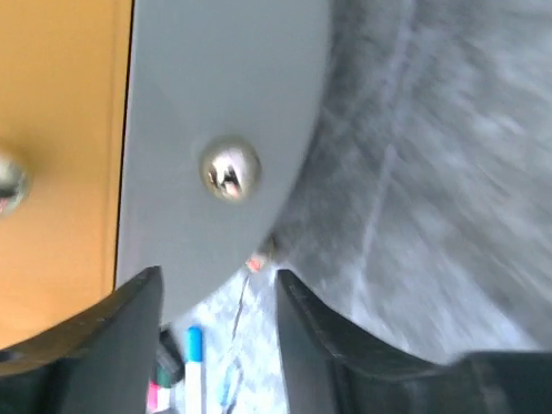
* **the blue-capped marker near (193, 340) L/R:** left
* **TCP to the blue-capped marker near (193, 340) along tool axis:** 7.8 centimeters
